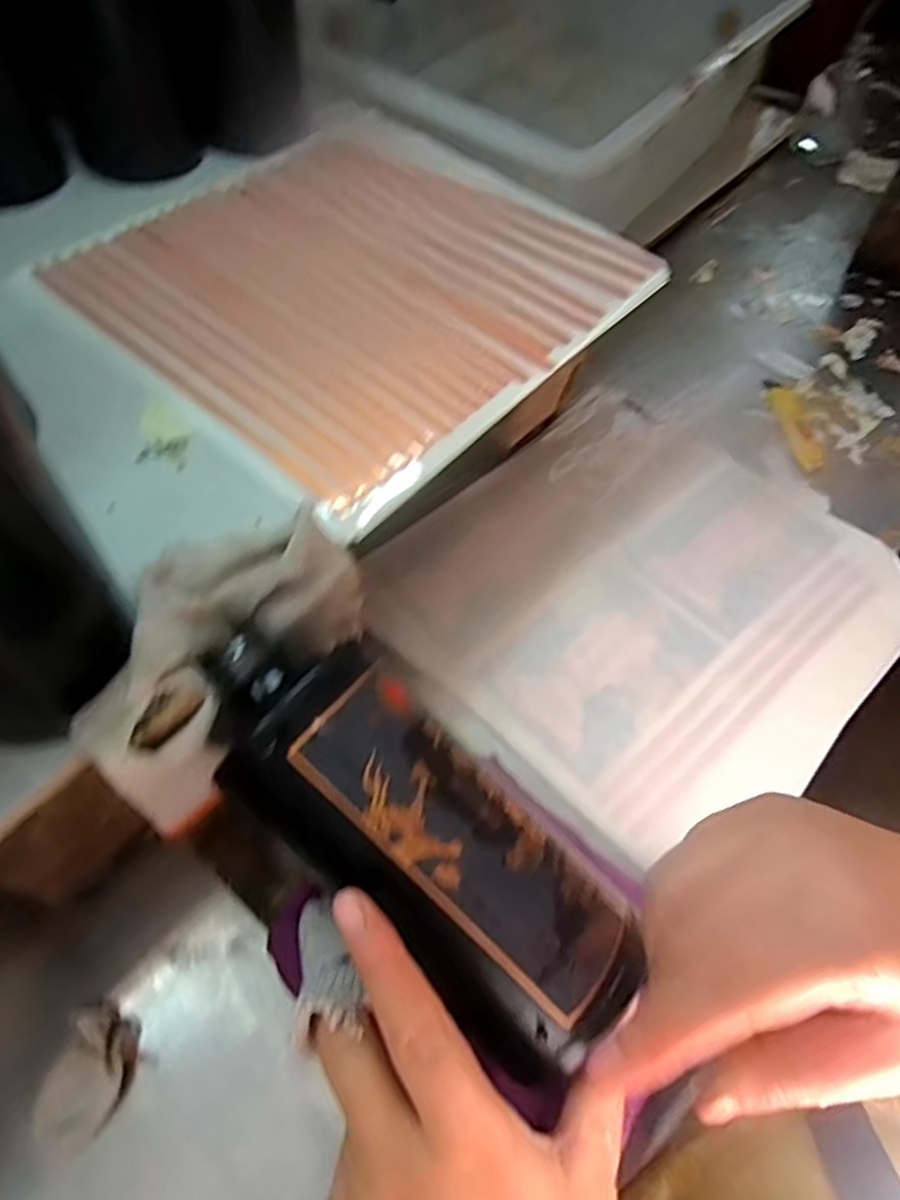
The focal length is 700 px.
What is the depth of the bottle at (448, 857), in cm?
26.4
